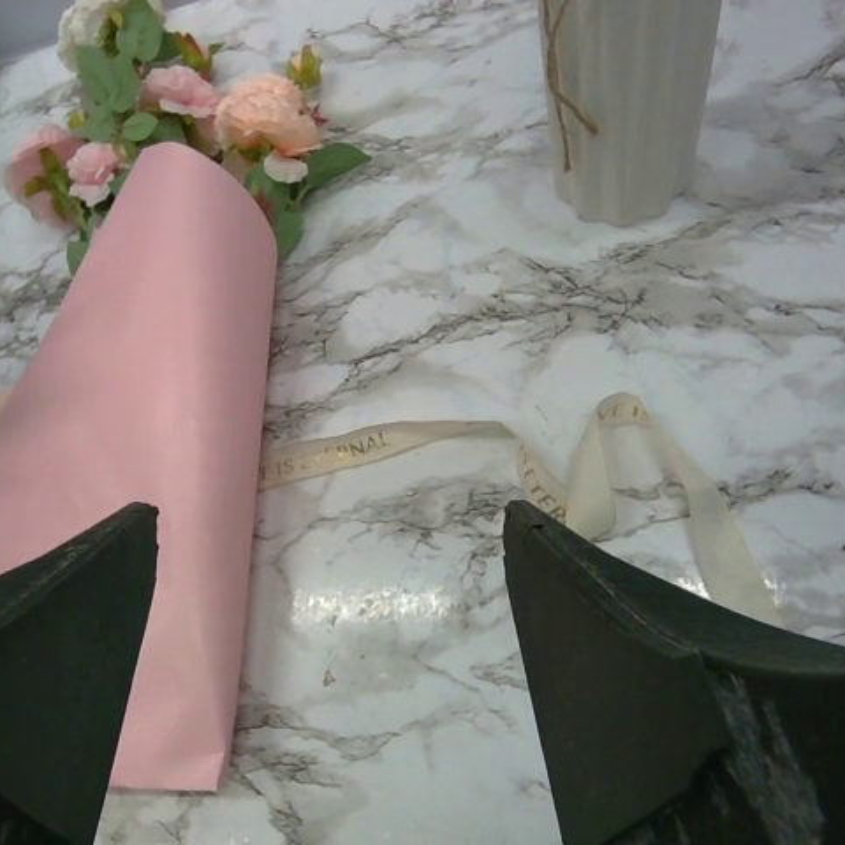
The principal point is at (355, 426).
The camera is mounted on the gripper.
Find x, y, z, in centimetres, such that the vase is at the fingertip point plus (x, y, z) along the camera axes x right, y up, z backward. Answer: (13.0, 18.7, -16.5)
